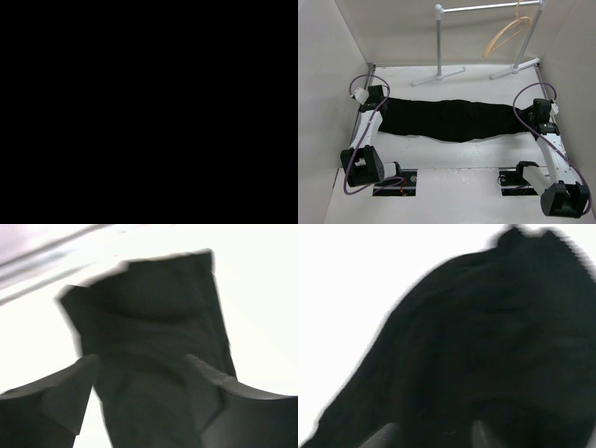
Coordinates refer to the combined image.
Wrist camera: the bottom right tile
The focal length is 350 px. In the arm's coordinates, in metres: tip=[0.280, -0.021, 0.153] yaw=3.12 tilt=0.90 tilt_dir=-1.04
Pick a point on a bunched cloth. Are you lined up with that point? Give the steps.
Bunched cloth: at (519, 320)
Going straight down, the gripper lands at: (532, 392)
Gap right in the image ≈ -0.011 m
Gap up in the image ≈ 0.050 m
Image right, in the arm's axes = (cos(yaw), sin(yaw)) = (cos(3.12), sin(3.12)) = (-1.000, 0.022)
Image up, in the arm's axes = (-sin(yaw), cos(yaw)) = (-0.022, -1.000)
Move = gap right · image right + gap up · image up = -0.011 · (-1.000, 0.022) + 0.050 · (-0.022, -1.000) = (0.010, -0.050) m
New position = tip + move = (0.280, -0.021) + (0.010, -0.050) = (0.290, -0.071) m
Distance to move = √(0.010² + (-0.050)²) = 0.051 m
Lined up (within 0.02 m)? 0.051 ≥ 0.02, so no
